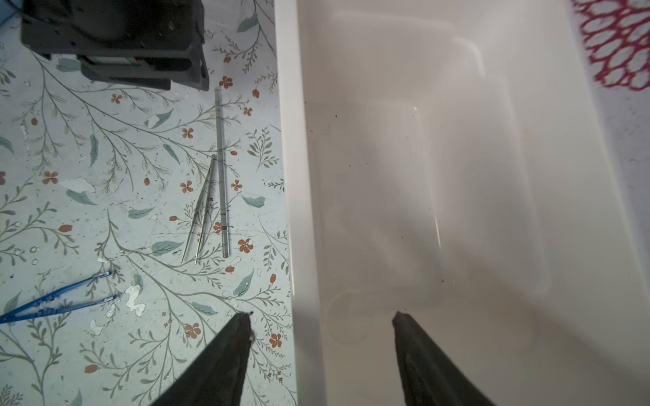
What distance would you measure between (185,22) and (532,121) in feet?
0.958

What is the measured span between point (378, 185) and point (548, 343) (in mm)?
214

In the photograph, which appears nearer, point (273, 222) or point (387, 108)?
point (273, 222)

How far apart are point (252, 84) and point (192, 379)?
0.310 metres

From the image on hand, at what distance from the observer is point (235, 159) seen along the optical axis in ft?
0.917

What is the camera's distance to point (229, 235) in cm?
26.3

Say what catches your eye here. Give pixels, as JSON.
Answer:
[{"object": "white tub", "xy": [284, 176]}]

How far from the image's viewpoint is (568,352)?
0.611ft

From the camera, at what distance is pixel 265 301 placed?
0.849ft

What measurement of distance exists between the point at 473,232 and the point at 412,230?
0.227 ft

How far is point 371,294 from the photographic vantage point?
282 mm

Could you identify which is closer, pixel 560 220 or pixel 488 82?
pixel 560 220

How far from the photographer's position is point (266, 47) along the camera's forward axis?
12.39 inches

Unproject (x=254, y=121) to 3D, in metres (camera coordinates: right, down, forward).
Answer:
(-0.088, -0.091, 0.293)

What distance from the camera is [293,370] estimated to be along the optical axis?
0.252 meters

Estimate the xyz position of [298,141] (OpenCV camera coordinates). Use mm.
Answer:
(-13, -28, 120)

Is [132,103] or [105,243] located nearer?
[105,243]

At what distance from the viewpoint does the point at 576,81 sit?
17.7 cm
